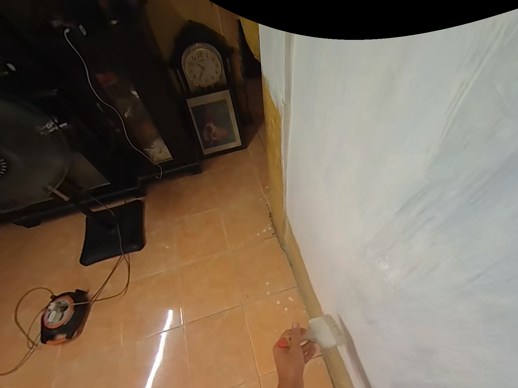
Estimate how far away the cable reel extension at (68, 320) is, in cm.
116.5
